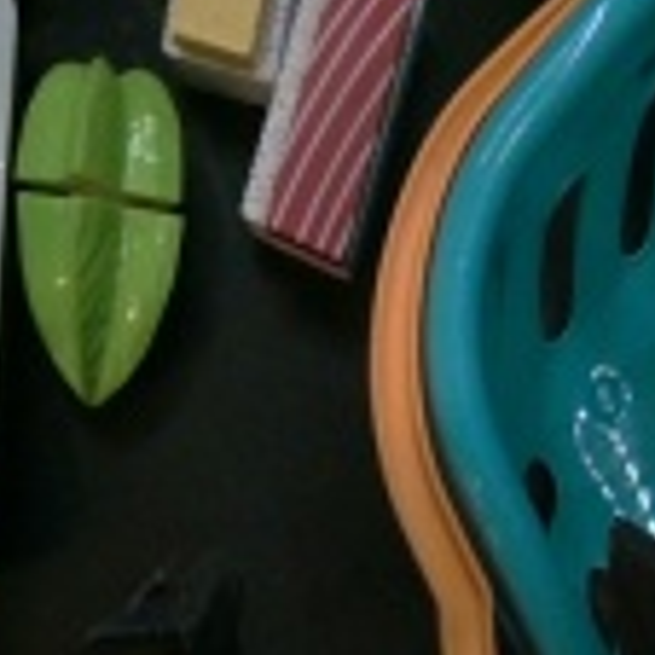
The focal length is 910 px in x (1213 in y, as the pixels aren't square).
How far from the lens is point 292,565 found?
298 millimetres

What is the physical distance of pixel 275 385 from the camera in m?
0.307

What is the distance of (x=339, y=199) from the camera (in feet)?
0.935

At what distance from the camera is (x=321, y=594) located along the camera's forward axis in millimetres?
296

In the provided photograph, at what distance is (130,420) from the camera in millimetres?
311

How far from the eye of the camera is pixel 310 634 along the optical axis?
29.5cm

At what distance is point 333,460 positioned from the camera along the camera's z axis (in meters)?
0.301

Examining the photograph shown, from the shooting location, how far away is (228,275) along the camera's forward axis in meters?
0.315
